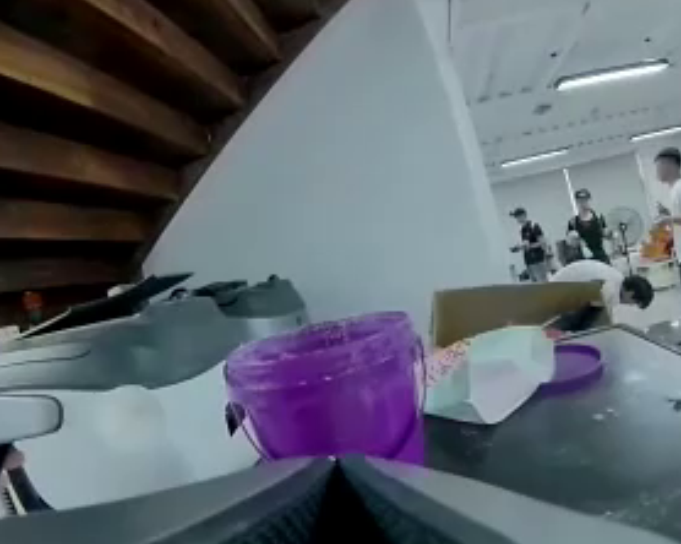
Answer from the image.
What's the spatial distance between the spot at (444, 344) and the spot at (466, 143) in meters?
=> 1.07 m
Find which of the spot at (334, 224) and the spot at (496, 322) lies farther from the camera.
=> The spot at (334, 224)
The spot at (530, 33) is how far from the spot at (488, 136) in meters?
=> 1.27 m
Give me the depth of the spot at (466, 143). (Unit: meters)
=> 1.65 m
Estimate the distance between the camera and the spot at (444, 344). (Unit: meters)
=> 1.03 m
